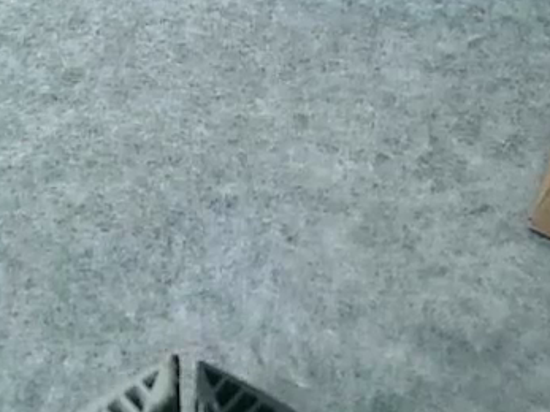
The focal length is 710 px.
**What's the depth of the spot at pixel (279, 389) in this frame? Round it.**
Roughly 18 cm.

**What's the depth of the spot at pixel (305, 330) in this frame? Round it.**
Roughly 19 cm.

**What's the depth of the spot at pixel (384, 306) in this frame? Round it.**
Roughly 19 cm.

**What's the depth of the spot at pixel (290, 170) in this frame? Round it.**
Roughly 21 cm.

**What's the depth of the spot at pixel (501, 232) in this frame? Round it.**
Roughly 21 cm.

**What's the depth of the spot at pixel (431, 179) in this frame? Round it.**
Roughly 21 cm.

